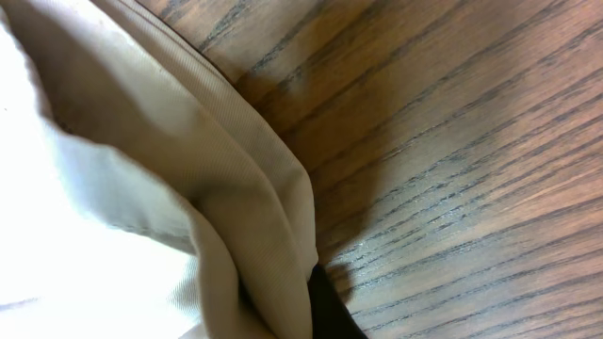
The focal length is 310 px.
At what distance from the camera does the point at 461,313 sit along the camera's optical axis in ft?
0.320

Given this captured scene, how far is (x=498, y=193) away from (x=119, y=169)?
97 millimetres

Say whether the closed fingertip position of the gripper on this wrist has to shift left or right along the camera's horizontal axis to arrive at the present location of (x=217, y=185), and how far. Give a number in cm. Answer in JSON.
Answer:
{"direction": "left", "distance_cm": 1.9}

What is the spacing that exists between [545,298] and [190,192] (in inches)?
4.28

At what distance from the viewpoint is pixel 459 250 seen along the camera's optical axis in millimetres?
88

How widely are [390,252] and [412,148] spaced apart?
3.3 centimetres

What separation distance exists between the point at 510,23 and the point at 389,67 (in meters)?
0.026

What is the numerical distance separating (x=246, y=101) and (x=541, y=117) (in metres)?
0.071

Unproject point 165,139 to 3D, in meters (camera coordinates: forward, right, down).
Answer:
(0.074, -0.032, -0.007)

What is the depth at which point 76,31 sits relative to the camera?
69 millimetres

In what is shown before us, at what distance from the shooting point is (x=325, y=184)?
83mm

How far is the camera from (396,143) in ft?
0.253

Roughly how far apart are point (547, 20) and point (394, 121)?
0.037 meters

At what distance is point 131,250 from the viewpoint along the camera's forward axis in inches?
3.42

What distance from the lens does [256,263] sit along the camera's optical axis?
0.071 meters

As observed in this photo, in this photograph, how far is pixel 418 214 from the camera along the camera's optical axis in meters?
0.085

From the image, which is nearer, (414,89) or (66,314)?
(414,89)

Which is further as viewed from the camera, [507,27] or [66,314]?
[66,314]

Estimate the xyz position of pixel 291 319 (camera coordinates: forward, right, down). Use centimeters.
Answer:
(6.6, -0.2, 3.3)

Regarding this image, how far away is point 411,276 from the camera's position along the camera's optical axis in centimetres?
9.3

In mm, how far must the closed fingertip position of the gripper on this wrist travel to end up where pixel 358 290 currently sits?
20

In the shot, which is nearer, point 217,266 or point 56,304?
point 217,266

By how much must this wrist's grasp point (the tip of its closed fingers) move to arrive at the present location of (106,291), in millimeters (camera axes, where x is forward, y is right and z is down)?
(3, -62, 5)

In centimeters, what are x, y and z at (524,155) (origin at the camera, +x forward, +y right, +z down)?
(7.6, 5.6, -0.3)
